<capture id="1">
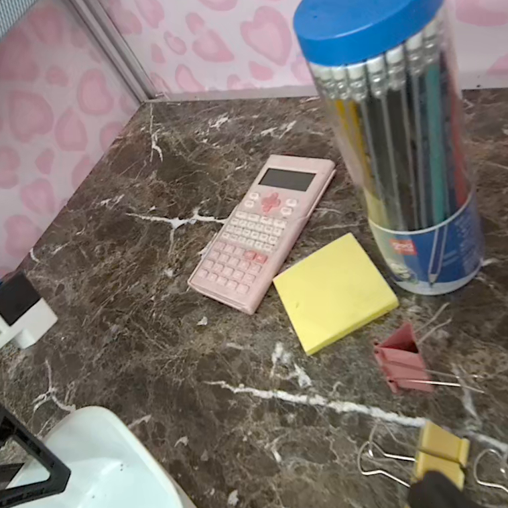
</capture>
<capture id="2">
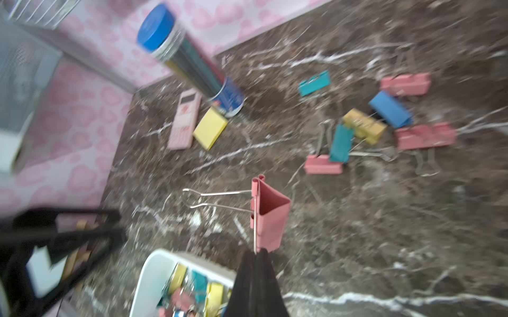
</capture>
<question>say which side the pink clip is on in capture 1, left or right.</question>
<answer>right</answer>
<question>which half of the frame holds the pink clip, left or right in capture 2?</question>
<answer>right</answer>
